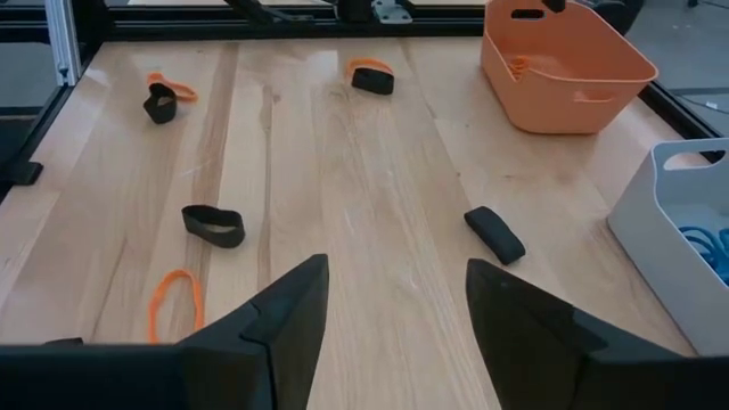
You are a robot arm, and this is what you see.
Operator: Do we move right or left to line up with the grey basket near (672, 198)? Answer in a sentence.
Robot: Aligning the TCP with the grey basket requires a shift to the right.
Operator: How far is the grey basket beyond where the jaws currently end, along the gripper axis? A rough figure will do. Answer in a sentence.
Robot: Projected onto the approach axis, the distance from the fingertips to the grey basket comes to 241mm.
